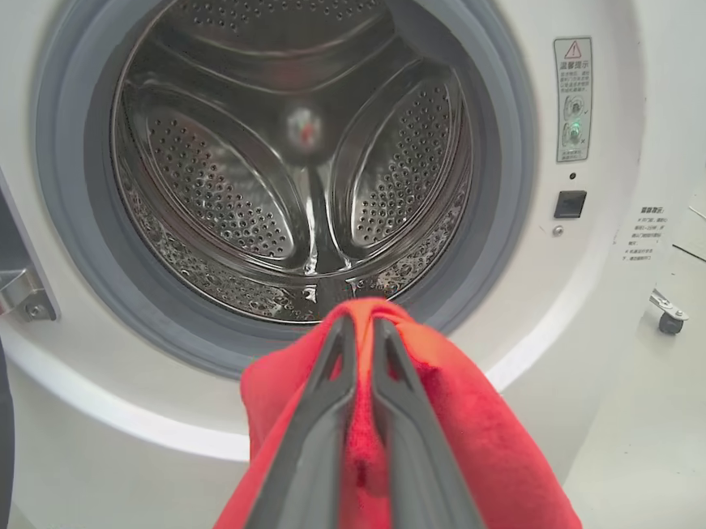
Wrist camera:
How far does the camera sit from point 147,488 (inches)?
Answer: around 14.4 inches
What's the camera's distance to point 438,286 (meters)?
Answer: around 0.337 meters
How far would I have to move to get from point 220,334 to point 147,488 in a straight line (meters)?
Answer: around 0.168 meters
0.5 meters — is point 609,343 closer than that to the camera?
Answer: yes
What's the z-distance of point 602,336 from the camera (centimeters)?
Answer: around 33.4 centimeters
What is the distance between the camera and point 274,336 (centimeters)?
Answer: around 36.0 centimeters
